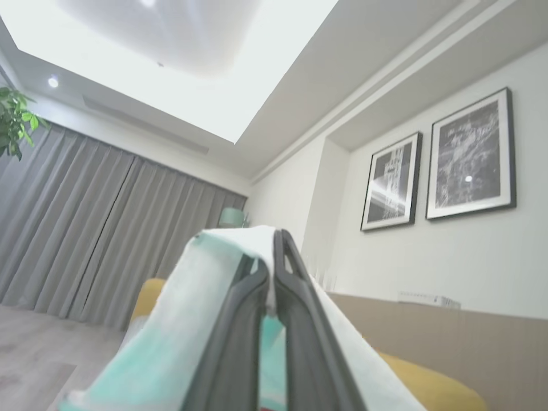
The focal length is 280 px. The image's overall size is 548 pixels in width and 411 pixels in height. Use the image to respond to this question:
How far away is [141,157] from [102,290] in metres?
1.688

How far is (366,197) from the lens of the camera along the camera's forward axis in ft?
6.608

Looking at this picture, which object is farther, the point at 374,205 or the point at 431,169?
the point at 374,205

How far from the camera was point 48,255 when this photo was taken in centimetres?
294.1

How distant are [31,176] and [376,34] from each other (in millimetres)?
3662

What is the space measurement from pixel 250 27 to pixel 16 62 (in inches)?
102.67

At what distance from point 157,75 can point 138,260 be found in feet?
6.869

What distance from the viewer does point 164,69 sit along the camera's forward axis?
253.3cm

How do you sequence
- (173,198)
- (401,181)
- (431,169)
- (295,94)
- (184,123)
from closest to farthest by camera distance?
1. (431,169)
2. (401,181)
3. (295,94)
4. (184,123)
5. (173,198)

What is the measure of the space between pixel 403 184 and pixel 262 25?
141.1 cm

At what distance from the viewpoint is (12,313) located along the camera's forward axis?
245.5 cm

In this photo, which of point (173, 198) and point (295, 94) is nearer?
point (295, 94)

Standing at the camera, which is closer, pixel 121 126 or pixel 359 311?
pixel 359 311

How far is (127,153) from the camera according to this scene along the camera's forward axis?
11.586 feet

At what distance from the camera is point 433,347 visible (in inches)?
37.45

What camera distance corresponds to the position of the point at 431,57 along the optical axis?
152.4 centimetres

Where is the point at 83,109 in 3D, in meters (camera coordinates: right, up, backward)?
(-2.304, 1.168, -3.332)

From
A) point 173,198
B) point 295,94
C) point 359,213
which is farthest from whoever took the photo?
point 173,198

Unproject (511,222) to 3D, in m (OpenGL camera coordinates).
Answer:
(0.971, -0.071, -1.120)

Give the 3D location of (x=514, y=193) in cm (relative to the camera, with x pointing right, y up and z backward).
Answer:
(99.5, 5.2, -113.9)

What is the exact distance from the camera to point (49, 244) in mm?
2963

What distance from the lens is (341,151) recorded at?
2.434m

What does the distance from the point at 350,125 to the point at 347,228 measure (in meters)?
0.789
